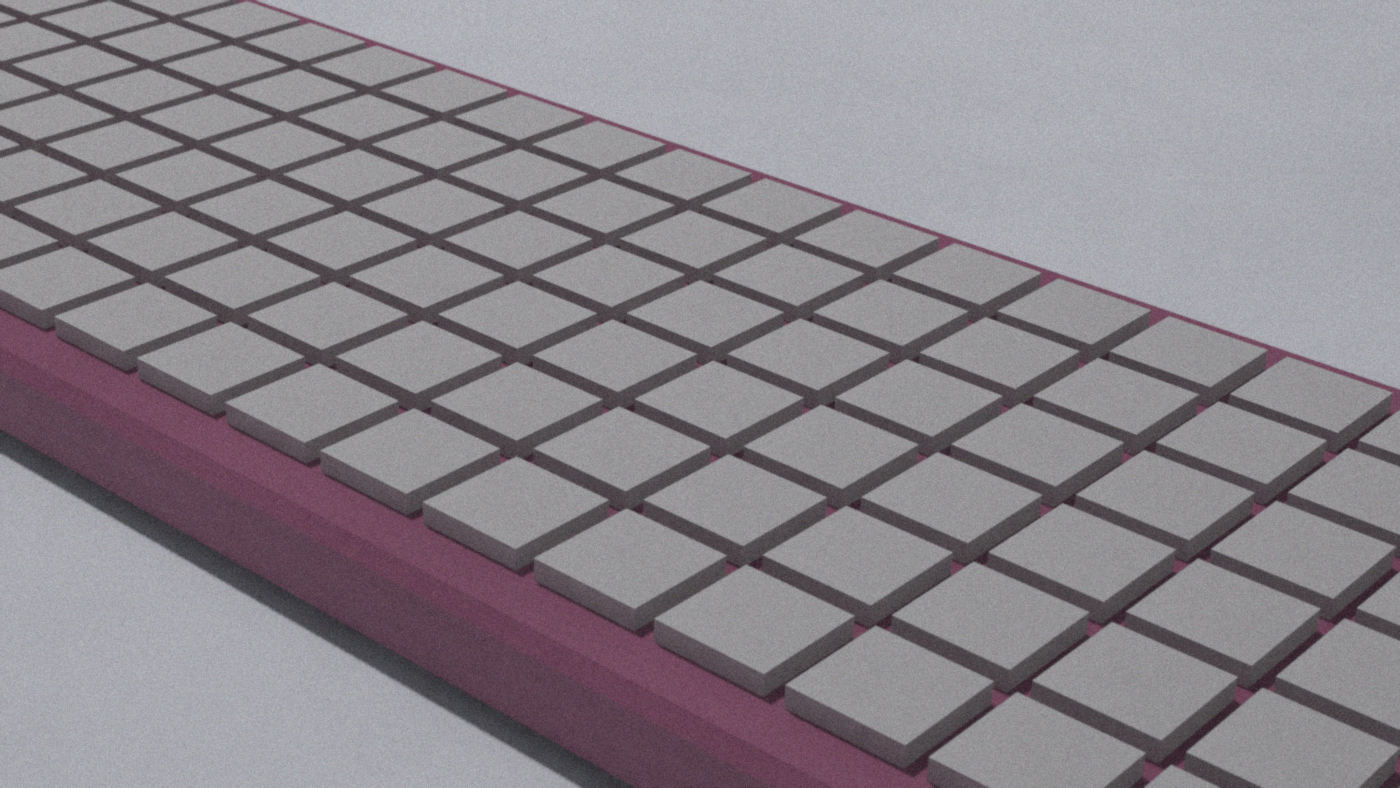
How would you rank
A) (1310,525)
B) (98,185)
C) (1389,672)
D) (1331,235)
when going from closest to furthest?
(1389,672) < (1310,525) < (98,185) < (1331,235)

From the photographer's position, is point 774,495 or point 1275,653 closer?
point 1275,653

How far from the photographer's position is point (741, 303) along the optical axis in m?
0.333

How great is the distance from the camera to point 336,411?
0.984 ft

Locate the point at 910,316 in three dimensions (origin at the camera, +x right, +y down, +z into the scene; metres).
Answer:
(0.030, -0.011, 0.330)

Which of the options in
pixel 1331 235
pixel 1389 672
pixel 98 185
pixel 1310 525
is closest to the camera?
pixel 1389 672

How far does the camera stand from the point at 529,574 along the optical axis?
271mm

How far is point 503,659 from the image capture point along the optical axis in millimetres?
263

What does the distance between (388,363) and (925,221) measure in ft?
0.417

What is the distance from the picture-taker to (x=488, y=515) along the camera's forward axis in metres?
0.277

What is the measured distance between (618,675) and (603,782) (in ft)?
0.046

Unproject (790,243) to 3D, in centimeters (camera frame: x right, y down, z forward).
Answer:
(1.4, -2.4, 36.0)

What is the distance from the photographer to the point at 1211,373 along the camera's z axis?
1.038 feet

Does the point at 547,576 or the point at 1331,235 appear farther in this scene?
the point at 1331,235

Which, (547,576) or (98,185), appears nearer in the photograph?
(547,576)

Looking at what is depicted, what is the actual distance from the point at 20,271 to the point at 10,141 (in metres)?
0.054

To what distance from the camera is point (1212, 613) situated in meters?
0.261

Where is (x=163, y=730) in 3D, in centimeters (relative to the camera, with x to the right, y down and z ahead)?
(-6.2, 3.9, 26.5)

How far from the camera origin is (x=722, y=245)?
1.153ft

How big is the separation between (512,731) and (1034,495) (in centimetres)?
7.1

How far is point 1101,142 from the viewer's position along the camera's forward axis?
443mm

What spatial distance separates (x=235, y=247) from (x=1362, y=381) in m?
0.167

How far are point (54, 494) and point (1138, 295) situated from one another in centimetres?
17.7
